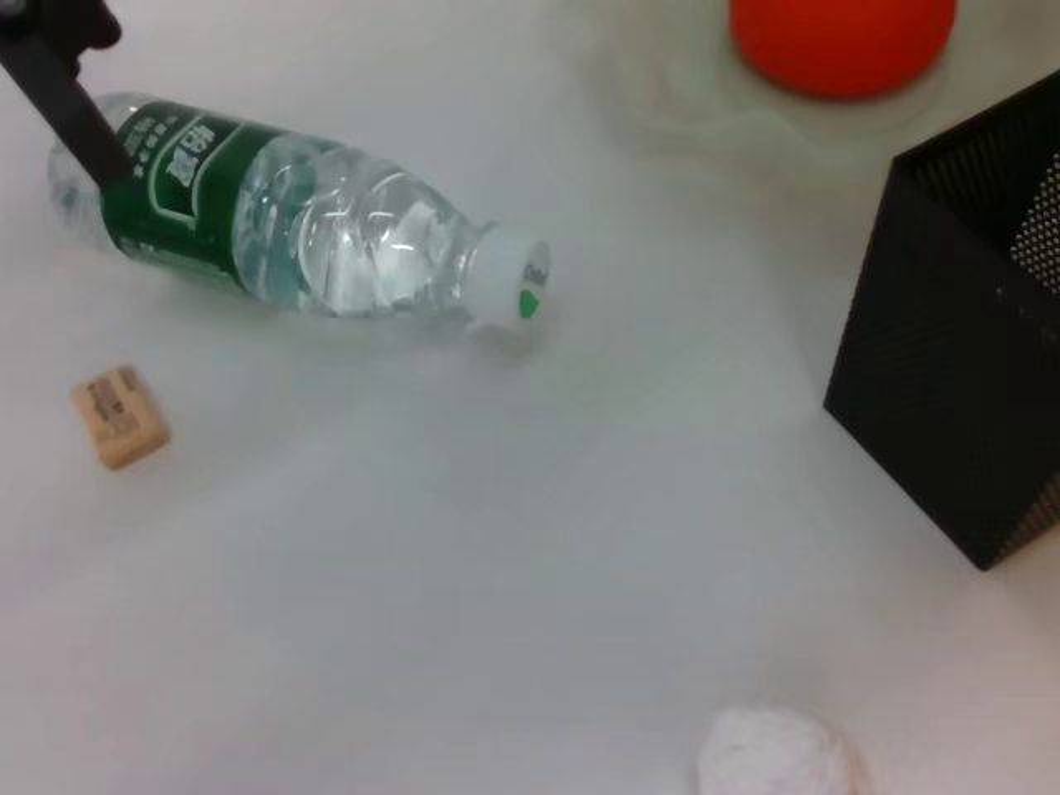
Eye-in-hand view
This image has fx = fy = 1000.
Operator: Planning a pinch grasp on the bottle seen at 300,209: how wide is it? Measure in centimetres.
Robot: About 5.8 cm.
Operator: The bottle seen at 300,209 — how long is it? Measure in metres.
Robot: Approximately 0.183 m.
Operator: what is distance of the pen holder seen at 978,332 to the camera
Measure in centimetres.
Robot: I'd estimate 23.9 cm.
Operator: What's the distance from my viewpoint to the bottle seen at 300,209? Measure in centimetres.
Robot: Somewhere near 32.9 cm.
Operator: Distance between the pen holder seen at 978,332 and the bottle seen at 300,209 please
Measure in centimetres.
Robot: About 20.8 cm apart.
